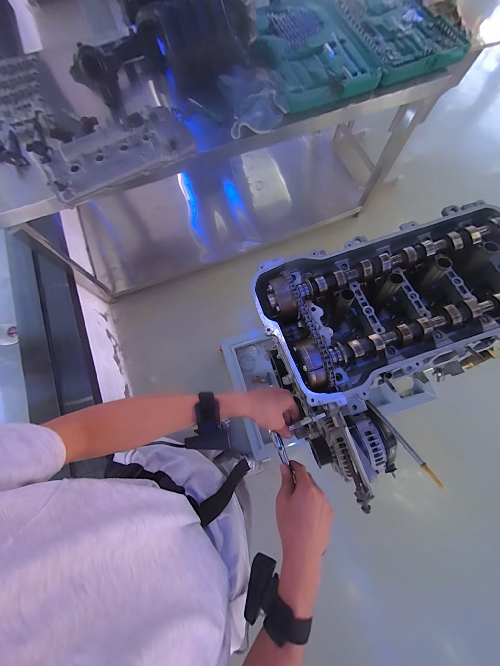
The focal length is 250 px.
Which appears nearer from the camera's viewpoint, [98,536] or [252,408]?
[98,536]

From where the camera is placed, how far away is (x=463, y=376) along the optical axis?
2007mm

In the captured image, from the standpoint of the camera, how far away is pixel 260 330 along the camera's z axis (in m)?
1.295

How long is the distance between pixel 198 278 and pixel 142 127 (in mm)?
843

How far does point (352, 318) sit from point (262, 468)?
1.028 meters

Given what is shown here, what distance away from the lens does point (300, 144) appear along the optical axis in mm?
1500

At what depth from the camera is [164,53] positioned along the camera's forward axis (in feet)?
3.119

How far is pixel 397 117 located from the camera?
1171 mm

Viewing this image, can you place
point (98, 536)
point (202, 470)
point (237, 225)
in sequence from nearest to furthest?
point (98, 536) → point (202, 470) → point (237, 225)

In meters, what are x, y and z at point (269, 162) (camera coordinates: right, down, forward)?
(0.117, -1.031, 1.514)

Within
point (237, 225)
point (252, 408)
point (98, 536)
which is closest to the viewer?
point (98, 536)

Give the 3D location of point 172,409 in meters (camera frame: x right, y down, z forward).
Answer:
(-0.117, 0.115, 0.376)

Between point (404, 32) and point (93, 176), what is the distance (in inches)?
48.24

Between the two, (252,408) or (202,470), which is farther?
(202,470)

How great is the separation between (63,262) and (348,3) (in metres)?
1.500

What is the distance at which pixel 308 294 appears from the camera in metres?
0.463

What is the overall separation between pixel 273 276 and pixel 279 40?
1.093 meters

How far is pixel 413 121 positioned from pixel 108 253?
1.667 meters

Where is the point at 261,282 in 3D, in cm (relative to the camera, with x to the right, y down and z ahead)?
(2.1, -9.6, 47.5)

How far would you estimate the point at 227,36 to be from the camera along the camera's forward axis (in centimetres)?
78.6

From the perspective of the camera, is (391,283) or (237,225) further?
(237,225)

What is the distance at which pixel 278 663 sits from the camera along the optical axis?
0.960 feet

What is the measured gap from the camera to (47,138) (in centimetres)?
85.3
